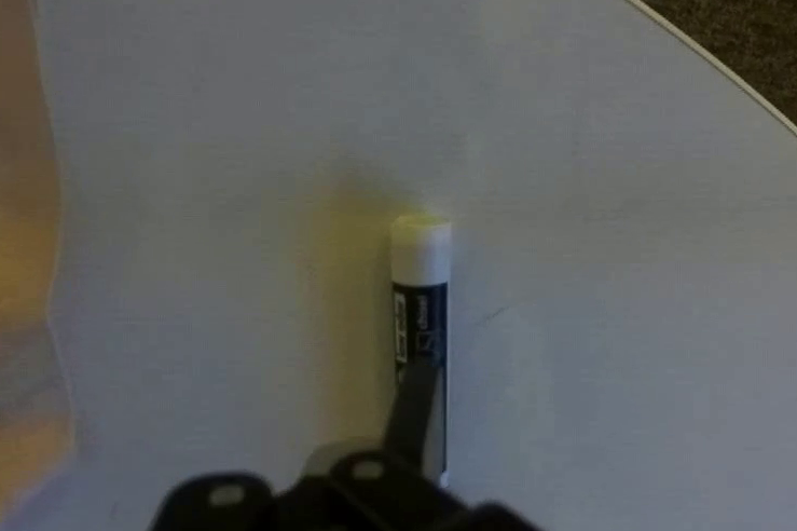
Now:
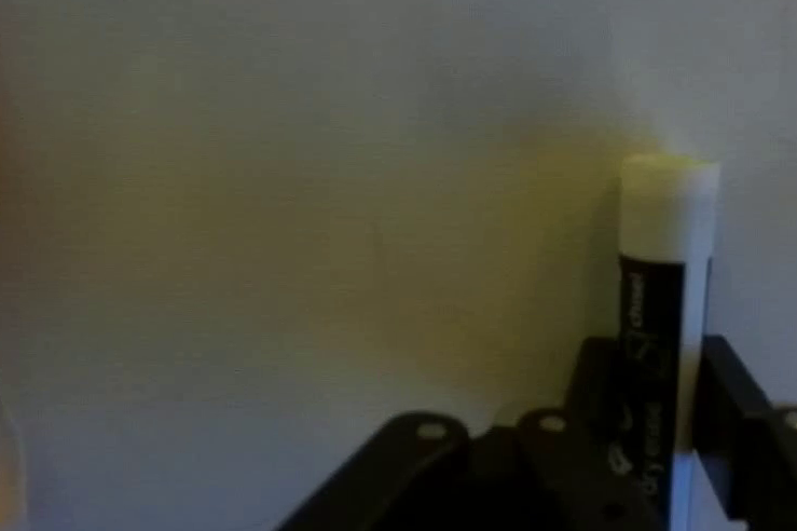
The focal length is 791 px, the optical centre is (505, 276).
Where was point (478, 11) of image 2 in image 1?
[381, 134]
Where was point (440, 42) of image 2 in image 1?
[357, 152]
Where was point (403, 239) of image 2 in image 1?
[331, 273]
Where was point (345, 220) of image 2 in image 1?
[294, 261]
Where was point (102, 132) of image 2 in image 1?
[138, 204]
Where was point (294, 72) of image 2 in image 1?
[263, 169]
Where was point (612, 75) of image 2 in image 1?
[465, 174]
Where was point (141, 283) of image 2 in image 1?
[159, 299]
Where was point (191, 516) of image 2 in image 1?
[185, 452]
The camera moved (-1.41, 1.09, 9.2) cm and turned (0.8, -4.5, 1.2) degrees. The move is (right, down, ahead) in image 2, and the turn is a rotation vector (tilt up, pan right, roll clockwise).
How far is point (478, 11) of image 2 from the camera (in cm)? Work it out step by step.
Same point in image 1: (381, 134)
Lens distortion: small
Without the rotation = (381, 134) rotated by (-0.8, 4.5, -1.2) degrees = (441, 149)
Disparity in y = 149 - 11 = 138 px
Pixels from centre = 149 - 276 = -127 px
Depth = (focal length · move down - pixels from centre · move ahead) / disparity = (791 · 1.09 - (-127) · 9.2) / 138 = (862.19 - (-1168.4)) / 138 = 2030.59 / 138 = 14.7 cm
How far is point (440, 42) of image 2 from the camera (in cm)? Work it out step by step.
Same point in image 1: (357, 152)
Lens distortion: small
Without the rotation = (357, 152) rotated by (-0.8, 4.5, -1.2) degrees = (418, 167)
Disparity in y = 167 - 42 = 125 px
Pixels from centre = 167 - 276 = -109 px
Depth = (focal length · move down - pixels from centre · move ahead) / disparity = (791 · 1.09 - (-109) · 9.2) / 125 = (862.19 - (-1002.8)) / 125 = 1864.99 / 125 = 14.9 cm
